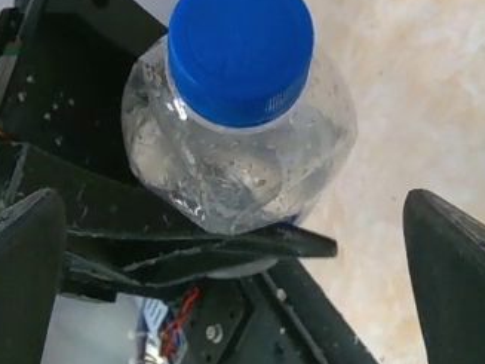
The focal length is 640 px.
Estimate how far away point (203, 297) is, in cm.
50.8
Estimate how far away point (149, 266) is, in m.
0.235
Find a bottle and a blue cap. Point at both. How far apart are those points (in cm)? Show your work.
Bottle: at (236, 101), depth ~ 12.2 cm
Blue cap: at (241, 23), depth ~ 12.4 cm
Gap across the image ~ 1.5 cm
Depth gap = 12.4 - 12.2 = 0.2 cm
Straight-line distance = sqrt(gap across the image**2 + depth gap**2) = sqrt(1.5**2 + 0.2**2) = 1.5 cm
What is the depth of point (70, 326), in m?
0.737
